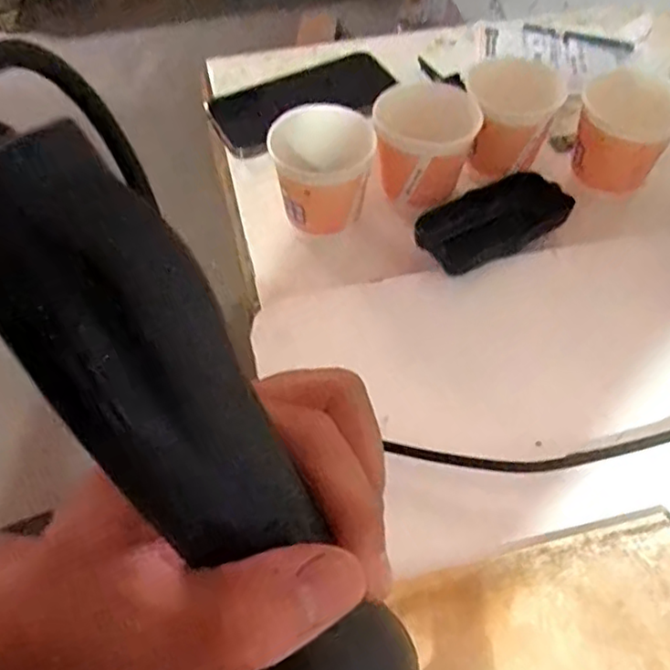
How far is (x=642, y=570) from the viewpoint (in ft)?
1.013

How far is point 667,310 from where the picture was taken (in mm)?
417

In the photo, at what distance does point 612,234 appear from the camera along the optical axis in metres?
0.453

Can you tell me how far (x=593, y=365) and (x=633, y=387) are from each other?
0.025 metres

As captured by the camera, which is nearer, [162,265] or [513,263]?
[162,265]

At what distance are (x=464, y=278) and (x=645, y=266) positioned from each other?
0.128m

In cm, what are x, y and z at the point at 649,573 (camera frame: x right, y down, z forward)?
(15.1, 11.4, 30.8)

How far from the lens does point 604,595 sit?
30.2 cm

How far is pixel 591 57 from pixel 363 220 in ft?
0.986

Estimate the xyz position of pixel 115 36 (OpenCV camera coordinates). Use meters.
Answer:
(-0.641, -0.870, 1.874)

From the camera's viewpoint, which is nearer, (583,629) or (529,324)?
(583,629)

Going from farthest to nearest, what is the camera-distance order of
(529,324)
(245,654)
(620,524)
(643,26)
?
(643,26) > (529,324) > (620,524) > (245,654)

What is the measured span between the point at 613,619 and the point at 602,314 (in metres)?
0.194

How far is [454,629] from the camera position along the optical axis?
29.1cm

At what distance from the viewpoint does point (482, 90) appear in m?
0.449

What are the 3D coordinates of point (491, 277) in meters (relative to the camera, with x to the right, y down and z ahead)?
(0.104, -0.038, 0.426)

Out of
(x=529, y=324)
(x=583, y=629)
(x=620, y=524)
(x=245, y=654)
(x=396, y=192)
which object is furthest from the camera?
(x=396, y=192)

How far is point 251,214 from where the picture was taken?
470 mm

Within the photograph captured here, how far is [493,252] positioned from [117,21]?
221.5 cm

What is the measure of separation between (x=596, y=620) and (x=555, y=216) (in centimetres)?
26.2

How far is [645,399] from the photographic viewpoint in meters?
0.378

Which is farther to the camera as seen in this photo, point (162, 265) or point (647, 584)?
point (647, 584)

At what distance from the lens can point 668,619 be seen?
29.7cm
